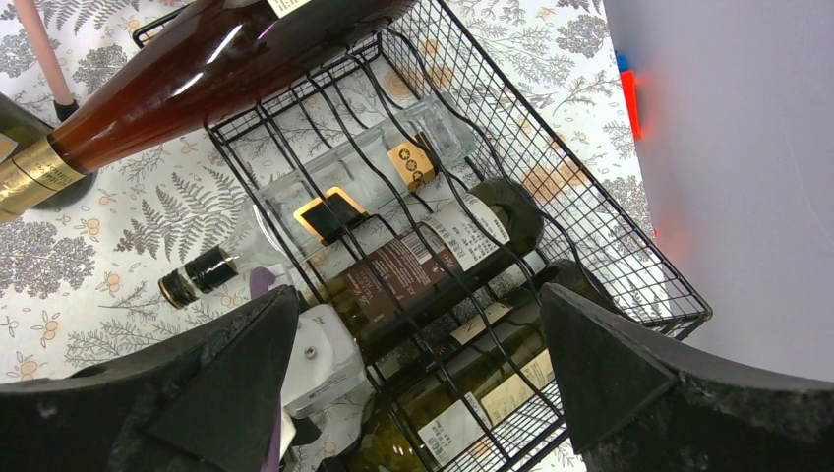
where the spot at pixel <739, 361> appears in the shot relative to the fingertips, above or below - below
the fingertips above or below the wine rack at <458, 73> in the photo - below
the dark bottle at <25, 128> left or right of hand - left
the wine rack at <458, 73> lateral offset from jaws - 4.1cm right
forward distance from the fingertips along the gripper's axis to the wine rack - 35.5cm
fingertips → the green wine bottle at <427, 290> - 16.7cm
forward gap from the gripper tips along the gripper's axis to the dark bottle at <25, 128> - 19.8cm
